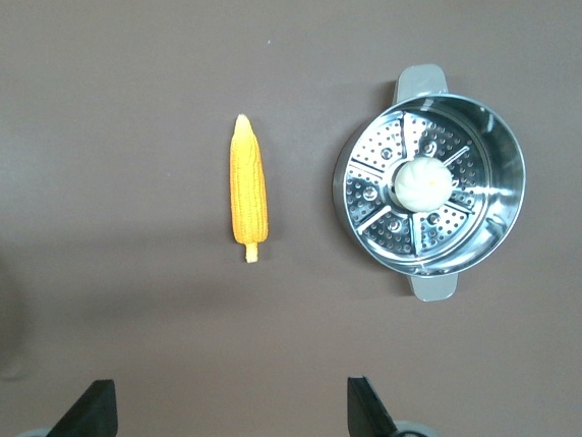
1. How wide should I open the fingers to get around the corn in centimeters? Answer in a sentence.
From the image, the width of the corn is estimated at 4.9 centimeters.
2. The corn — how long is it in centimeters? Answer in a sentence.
The length of the corn is about 20.8 centimeters.
